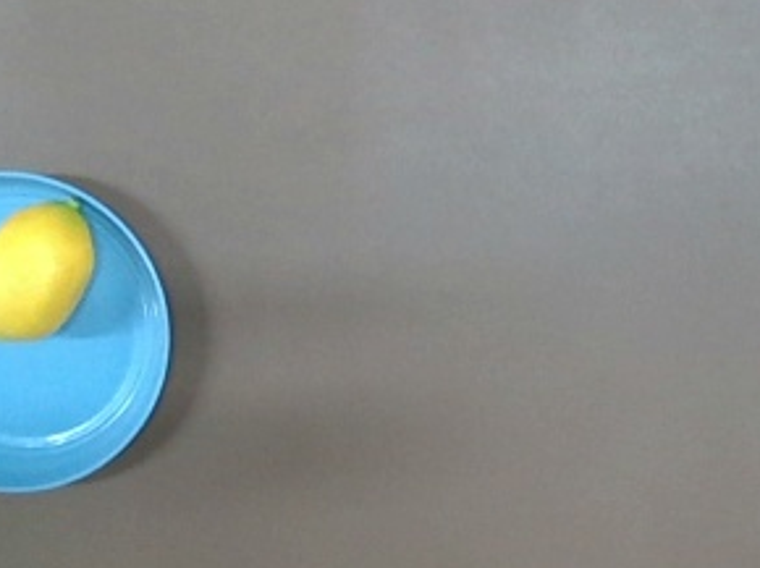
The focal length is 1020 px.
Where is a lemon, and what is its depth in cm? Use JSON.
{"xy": [30, 270], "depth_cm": 57.8}
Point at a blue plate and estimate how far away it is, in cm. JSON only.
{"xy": [66, 399], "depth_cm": 63.7}
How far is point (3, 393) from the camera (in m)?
0.638
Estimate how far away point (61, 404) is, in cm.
63.8
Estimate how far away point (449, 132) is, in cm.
63.3
